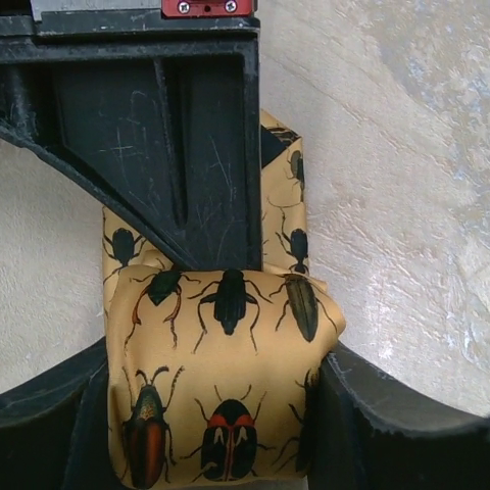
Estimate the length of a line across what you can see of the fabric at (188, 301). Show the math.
Actual size ~ 5.5 cm
Edge pixels: (105, 304), (328, 296)
Apparent size = sqrt((328 - 105)**2 + (304 - 296)**2) = 223 px
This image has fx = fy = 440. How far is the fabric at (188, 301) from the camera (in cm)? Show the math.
Distance = focal length * actual size / apparent size = 440 * 5.5 / 223 = 10.9 cm
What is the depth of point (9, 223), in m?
0.16
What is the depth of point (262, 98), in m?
0.19
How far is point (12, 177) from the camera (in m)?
0.17
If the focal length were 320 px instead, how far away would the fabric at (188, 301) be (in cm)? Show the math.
Distance = focal length * actual size / apparent size = 320 * 5.5 / 223 = 7.9 cm
